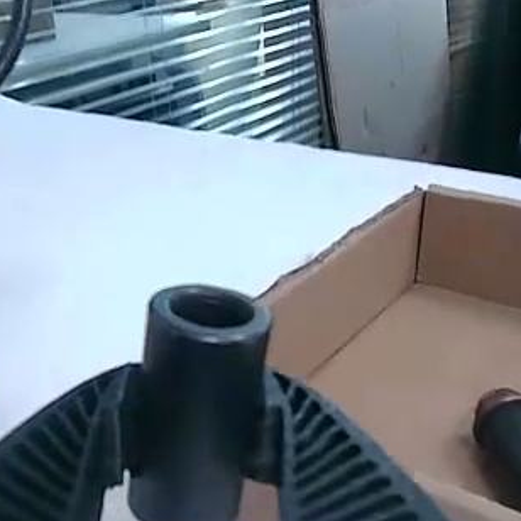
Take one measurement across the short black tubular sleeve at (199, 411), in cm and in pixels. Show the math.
True size: about 1.9 cm
Edge pixels: (144, 406), (265, 419)
Size in the image = sqrt((265 - 144)^2 + (419 - 406)^2) = 122 px
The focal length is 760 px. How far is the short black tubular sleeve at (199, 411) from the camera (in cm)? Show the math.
Depth = focal length * true size / size in the image = 760 * 1.9 / 122 = 11.8 cm
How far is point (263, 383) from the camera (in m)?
0.118
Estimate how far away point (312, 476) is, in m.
0.098
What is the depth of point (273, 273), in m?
0.345
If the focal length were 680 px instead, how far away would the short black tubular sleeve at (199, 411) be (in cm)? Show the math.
Depth = focal length * true size / size in the image = 680 * 1.9 / 122 = 10.6 cm
